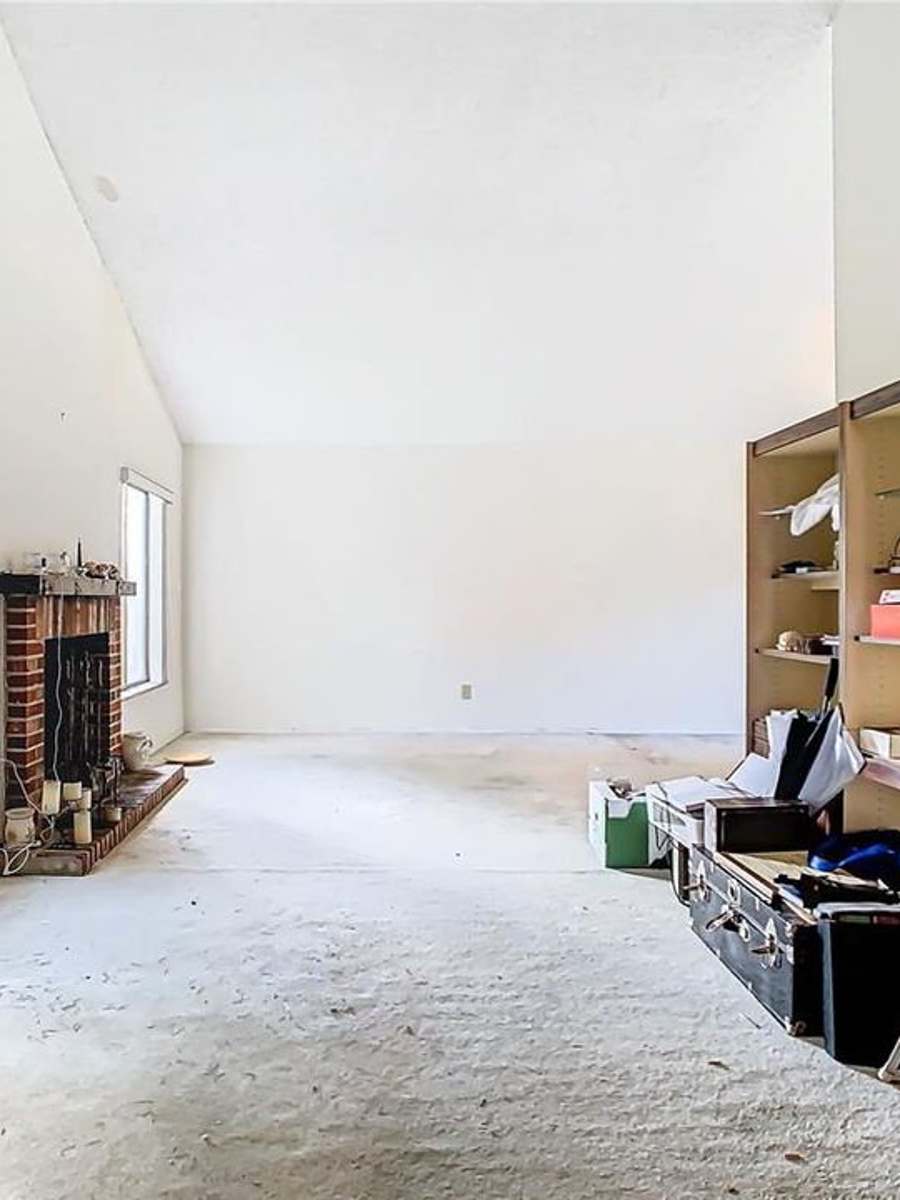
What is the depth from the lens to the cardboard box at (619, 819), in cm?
402.3
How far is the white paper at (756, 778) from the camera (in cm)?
367.0
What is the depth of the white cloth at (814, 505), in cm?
379.9
